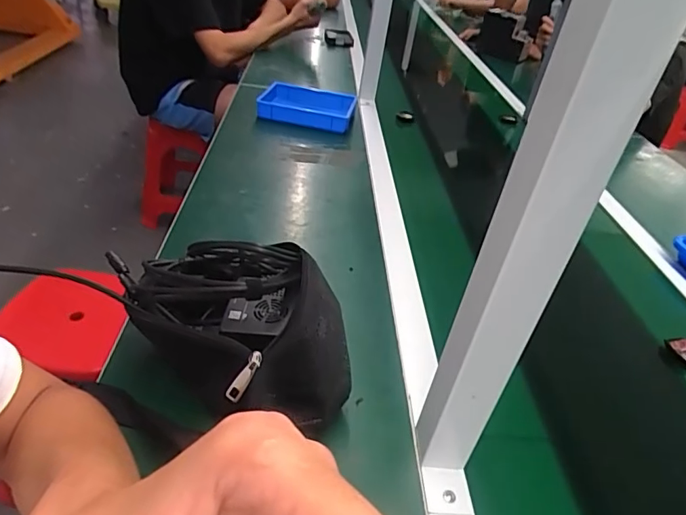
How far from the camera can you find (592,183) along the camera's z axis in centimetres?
26.7

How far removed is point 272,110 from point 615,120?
2.780ft

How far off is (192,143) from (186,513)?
5.395ft

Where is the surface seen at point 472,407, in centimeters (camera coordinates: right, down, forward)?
(10.5, 12.1, 39.6)

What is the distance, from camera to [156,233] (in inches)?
69.28

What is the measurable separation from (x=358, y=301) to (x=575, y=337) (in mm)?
309

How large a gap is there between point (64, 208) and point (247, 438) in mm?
2043

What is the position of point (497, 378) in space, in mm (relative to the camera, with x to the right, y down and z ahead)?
(119, 93, 377)

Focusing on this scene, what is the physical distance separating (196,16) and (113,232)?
0.851m

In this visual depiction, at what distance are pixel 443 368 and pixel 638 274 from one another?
21.80 inches

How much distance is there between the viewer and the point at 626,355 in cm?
63.7

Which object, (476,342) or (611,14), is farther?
(476,342)

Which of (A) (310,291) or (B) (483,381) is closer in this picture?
(B) (483,381)

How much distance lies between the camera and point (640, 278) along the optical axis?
79.7 centimetres

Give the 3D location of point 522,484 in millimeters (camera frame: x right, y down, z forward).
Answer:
(166, 210, 454)

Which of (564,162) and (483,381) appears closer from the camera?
(564,162)

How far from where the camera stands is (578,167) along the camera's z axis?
0.262 meters

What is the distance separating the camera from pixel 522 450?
46.7 cm

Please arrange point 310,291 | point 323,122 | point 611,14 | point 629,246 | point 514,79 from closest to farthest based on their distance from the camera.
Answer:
1. point 611,14
2. point 310,291
3. point 629,246
4. point 323,122
5. point 514,79

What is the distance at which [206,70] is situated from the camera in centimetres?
143.7

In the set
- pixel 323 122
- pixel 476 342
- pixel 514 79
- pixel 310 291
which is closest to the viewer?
pixel 476 342

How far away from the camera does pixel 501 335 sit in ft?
1.174

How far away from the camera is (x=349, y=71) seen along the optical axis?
54.90 inches
